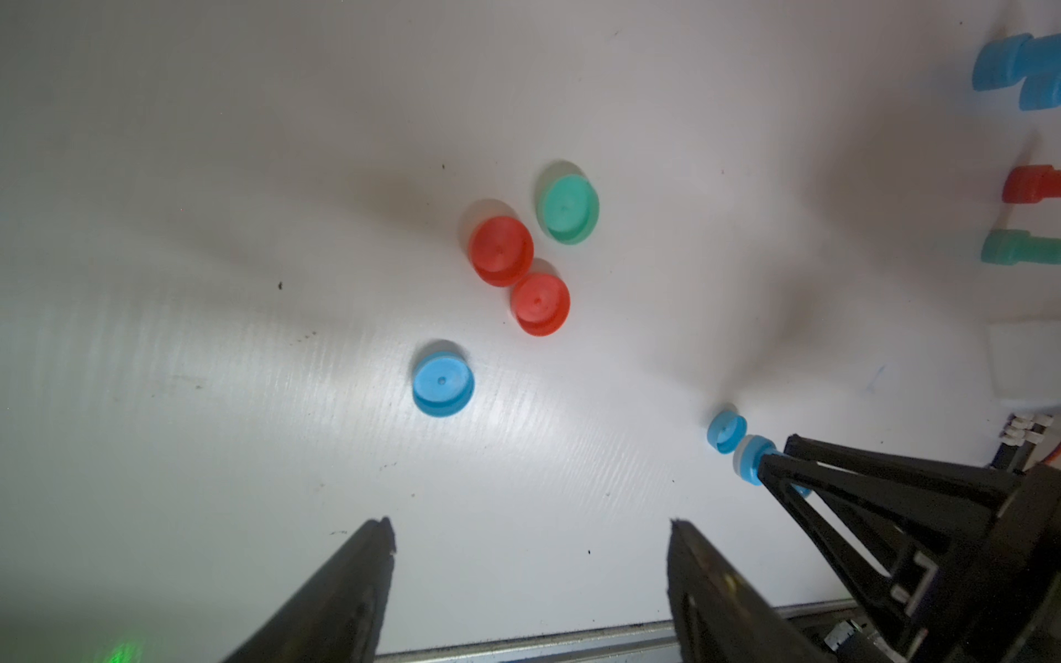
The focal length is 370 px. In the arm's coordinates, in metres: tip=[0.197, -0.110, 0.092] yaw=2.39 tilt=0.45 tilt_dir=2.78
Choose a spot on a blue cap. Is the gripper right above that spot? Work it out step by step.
Blue cap: pixel (442, 384)
Going straight down, the gripper lands at: (456, 402)
Offset right in the picture: about -0.005 m
Offset up in the picture: about 0.009 m
Picture right, in the arm's axes = (cos(yaw), sin(yaw)) = (cos(2.39), sin(2.39)) = (-0.731, 0.683)
Picture up, in the arm's axes = (-sin(yaw), cos(yaw)) = (-0.683, -0.731)
Move = offset right * picture right + offset up * picture up = -0.005 * (-0.731, 0.683) + 0.009 * (-0.683, -0.731) = (-0.002, -0.010) m
Target = tip + move = (0.197, -0.110) + (-0.002, -0.010) = (0.195, -0.120) m
Length of the move = sqrt((-0.002)^2 + (-0.010)^2) = 0.010 m
Lined up (within 0.02 m)? 0.010 < 0.02, so yes
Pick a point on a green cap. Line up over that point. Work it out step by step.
Green cap: pixel (568, 209)
Going straight down, the gripper lands at: (456, 402)
Offset right in the picture: about 0.054 m
Offset up in the picture: about 0.076 m
Picture right, in the arm's axes = (cos(yaw), sin(yaw)) = (cos(2.39), sin(2.39)) = (-0.731, 0.683)
Picture up, in the arm's axes = (-sin(yaw), cos(yaw)) = (-0.683, -0.731)
Move = offset right * picture right + offset up * picture up = 0.054 * (-0.731, 0.683) + 0.076 * (-0.683, -0.731) = (-0.091, -0.019) m
Target = tip + move = (0.197, -0.110) + (-0.091, -0.019) = (0.106, -0.129) m
Length of the move = sqrt((-0.091)^2 + (-0.019)^2) = 0.093 m
Lined up to begin with (within 0.02 m)? 0.093 >= 0.02, so no
